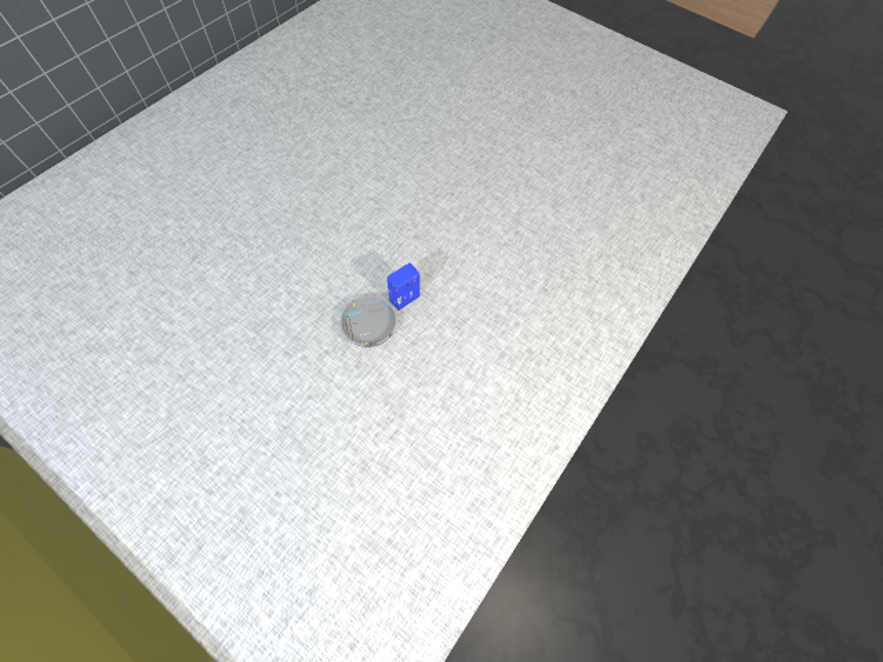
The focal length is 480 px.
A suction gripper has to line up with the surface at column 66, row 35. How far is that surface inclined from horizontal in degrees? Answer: 90 deg
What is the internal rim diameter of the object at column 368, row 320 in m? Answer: 0.06 m
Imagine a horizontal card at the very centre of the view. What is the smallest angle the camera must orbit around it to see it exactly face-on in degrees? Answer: 27 deg
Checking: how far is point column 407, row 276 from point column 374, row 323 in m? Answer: 0.07 m
